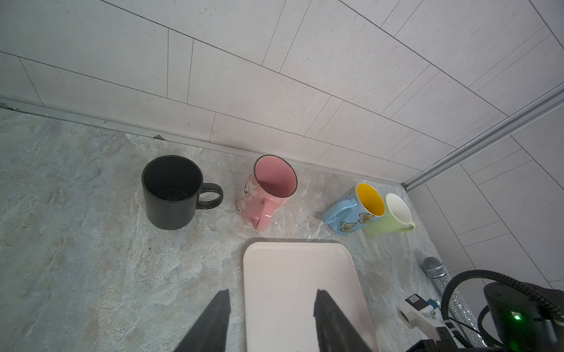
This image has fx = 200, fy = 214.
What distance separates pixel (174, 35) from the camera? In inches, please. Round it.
13 inches

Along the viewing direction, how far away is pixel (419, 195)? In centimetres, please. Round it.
77 centimetres

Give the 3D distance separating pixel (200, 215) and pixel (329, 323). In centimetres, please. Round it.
34 centimetres

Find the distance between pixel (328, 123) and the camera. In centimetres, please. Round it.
52 centimetres

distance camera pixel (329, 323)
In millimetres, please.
73 millimetres

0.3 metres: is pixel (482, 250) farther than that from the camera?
Yes

